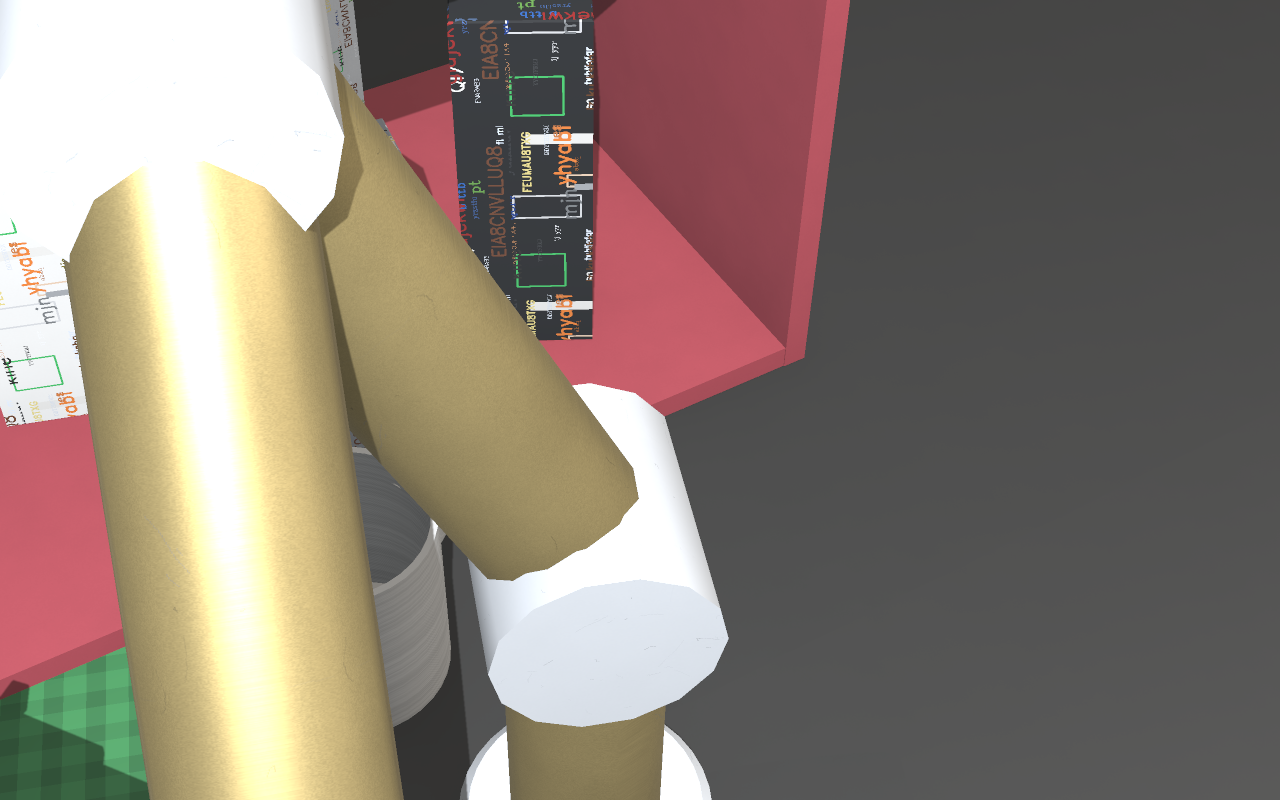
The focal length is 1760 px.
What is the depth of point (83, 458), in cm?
82.7
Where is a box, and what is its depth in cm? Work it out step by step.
Pixel: (527, 152)
Edge pixels: (457, 169), (592, 169)
Apparent size = 592 − 457 = 135 px
Actual size ≈ 6.2 cm
Distance = focal length × actual size ÷ apparent size = 1760 × 6.2 ÷ 135 = 80.8 cm
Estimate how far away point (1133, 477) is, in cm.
85.2
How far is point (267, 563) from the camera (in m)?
0.388
